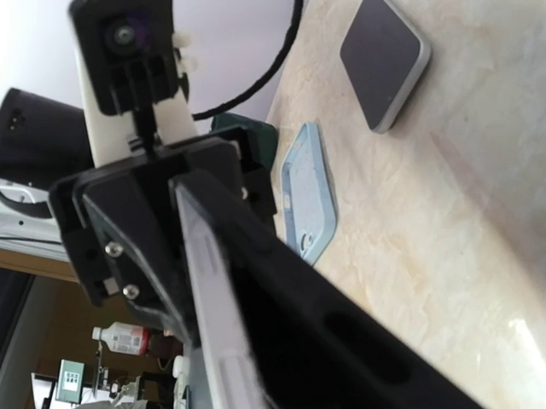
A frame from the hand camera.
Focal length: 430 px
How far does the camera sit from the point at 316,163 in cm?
39.0
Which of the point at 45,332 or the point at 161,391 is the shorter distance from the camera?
point at 161,391
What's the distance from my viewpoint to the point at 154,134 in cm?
19.2
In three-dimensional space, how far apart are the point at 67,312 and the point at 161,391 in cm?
267.2
